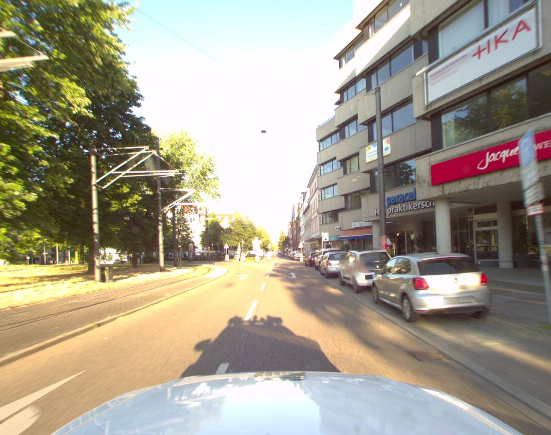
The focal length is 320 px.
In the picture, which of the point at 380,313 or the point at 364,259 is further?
the point at 364,259

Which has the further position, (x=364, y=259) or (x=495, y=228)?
(x=495, y=228)

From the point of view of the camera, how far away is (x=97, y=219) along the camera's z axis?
2087 cm

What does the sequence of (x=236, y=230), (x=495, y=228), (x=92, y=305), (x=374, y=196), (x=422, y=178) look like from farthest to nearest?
(x=236, y=230), (x=374, y=196), (x=495, y=228), (x=422, y=178), (x=92, y=305)

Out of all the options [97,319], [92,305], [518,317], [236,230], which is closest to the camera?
[518,317]

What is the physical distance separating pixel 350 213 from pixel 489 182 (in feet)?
73.5

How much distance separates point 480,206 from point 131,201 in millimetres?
21503

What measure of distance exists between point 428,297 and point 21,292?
14387 mm

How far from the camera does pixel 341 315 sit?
7.70 m

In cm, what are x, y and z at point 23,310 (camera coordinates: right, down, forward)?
(-767, 283, 955)

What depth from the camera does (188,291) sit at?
1375 centimetres

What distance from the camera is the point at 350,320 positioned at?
712 centimetres

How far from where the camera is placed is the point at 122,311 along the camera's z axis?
8781 mm

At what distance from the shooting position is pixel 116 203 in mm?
20067

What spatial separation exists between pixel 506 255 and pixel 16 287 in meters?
23.7

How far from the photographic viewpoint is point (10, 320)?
7888 millimetres

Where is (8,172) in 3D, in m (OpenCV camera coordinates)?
(-9.63, -1.57, 11.81)

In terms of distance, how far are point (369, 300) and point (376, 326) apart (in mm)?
3535

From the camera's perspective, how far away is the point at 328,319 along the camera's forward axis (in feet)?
23.7

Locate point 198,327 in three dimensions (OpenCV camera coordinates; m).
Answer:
(-1.64, 2.31, 6.63)

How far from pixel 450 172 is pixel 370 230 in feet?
59.5

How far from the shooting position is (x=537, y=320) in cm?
604

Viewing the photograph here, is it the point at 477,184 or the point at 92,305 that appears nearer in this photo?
the point at 92,305
